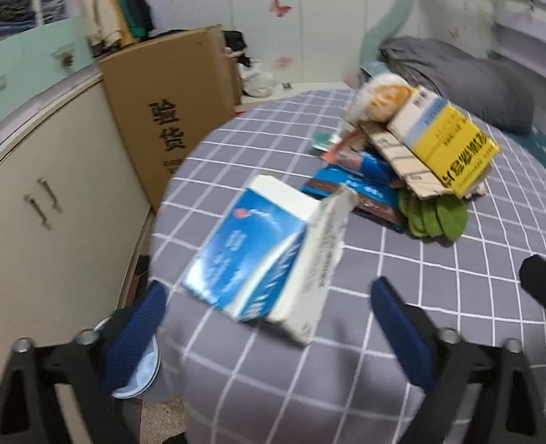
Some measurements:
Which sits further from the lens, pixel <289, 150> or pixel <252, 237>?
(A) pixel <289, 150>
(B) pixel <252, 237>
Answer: A
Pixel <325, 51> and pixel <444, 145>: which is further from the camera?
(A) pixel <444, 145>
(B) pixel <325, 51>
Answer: B
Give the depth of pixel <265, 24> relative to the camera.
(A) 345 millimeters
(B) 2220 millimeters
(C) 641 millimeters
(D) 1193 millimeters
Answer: D
